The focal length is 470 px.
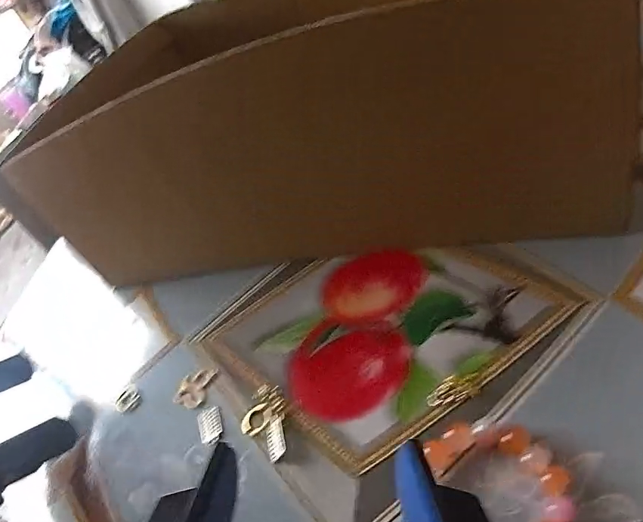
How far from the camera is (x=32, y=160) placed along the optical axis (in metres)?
0.21

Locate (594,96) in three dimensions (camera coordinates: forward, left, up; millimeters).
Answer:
(127, -88, 58)

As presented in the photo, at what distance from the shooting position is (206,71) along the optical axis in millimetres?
159

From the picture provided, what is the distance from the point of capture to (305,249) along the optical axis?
0.22m

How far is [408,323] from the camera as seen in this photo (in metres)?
0.18

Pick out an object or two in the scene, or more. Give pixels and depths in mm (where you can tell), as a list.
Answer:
- orange bead bracelet (533, 485)
- cardboard box (348, 126): 166 mm

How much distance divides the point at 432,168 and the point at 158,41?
0.28 m

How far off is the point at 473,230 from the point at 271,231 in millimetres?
91

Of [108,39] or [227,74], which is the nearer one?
[227,74]

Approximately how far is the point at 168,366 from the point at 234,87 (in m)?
0.13

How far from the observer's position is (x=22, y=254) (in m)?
1.56

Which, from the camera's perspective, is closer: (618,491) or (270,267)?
(618,491)

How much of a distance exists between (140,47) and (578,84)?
0.31m

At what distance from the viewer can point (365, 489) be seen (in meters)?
0.14

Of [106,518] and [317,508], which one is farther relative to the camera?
[106,518]

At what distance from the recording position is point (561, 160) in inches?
5.94

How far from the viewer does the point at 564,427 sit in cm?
12.9

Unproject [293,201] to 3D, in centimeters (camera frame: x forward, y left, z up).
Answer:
(20.0, 1.2, 2.6)
